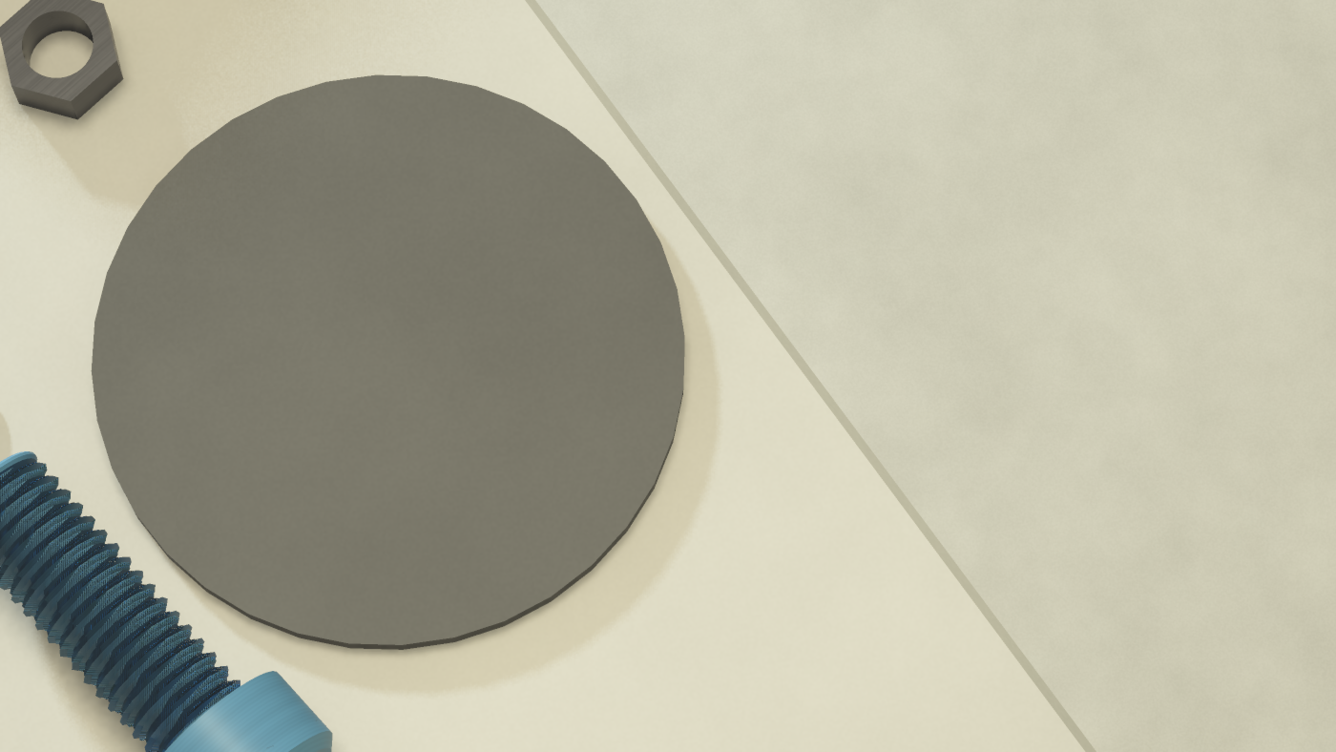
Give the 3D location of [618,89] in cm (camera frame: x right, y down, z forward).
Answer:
(-1.7, -9.9, 138.4)

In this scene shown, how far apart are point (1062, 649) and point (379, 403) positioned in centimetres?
65.8

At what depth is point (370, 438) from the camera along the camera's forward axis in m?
0.704

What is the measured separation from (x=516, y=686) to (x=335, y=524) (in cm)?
4.2

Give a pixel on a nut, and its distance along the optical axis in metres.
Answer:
[74, 86], 0.715 metres

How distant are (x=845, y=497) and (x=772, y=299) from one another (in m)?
0.659

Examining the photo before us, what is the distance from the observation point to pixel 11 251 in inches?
28.23

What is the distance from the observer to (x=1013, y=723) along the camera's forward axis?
69.6 centimetres

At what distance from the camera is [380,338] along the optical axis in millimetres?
709

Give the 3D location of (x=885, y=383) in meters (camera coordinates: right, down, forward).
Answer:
(0.073, 0.002, 1.357)

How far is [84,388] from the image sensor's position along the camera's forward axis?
2.331 feet

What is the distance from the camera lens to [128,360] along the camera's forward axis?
0.708 m

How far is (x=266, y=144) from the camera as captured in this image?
71.9 centimetres

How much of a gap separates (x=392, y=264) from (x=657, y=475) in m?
0.061

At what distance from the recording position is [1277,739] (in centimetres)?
132.6
